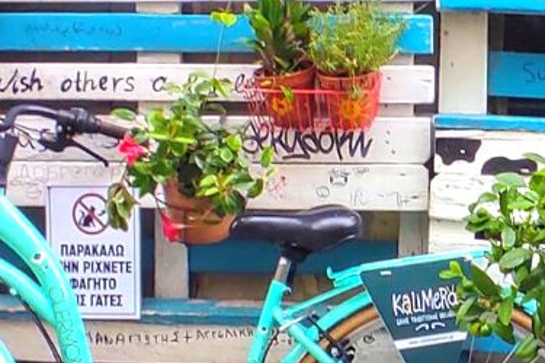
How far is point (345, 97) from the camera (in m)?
3.44
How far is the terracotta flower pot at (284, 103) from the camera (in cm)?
345.5
